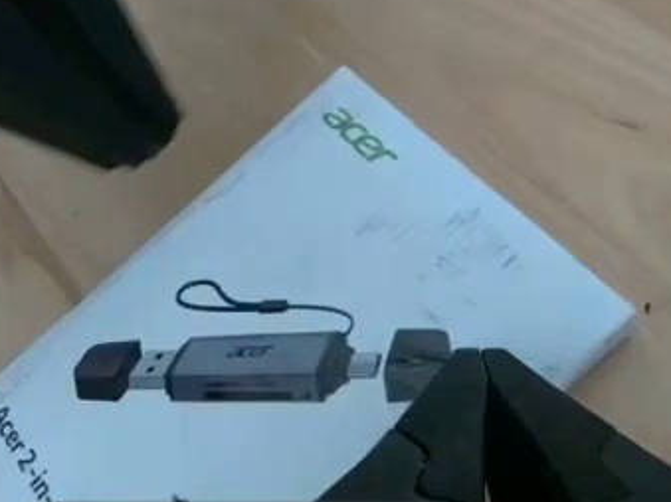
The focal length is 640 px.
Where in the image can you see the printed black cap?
(410, 356)

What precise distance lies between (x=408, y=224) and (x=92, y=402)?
0.249 ft

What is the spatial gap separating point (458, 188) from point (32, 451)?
10.3 centimetres

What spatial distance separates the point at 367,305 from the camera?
0.126 metres

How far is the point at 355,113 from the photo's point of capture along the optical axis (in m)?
0.145

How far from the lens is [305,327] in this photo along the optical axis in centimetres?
12.9

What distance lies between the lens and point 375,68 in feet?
0.509

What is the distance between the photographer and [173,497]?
0.414ft

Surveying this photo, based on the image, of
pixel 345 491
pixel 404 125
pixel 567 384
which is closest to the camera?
pixel 345 491

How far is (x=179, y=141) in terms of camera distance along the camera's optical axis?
0.167m

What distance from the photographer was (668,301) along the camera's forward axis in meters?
0.113

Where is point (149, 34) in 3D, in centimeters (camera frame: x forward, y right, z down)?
(18.5, -5.0, -6.0)

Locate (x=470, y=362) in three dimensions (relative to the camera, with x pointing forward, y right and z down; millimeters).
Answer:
(96, 21, 17)

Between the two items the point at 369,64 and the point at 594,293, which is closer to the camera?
the point at 594,293

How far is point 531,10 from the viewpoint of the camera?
14.6cm

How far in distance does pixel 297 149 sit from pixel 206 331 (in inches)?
1.75

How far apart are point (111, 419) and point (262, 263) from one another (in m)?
0.044

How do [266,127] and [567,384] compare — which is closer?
[567,384]
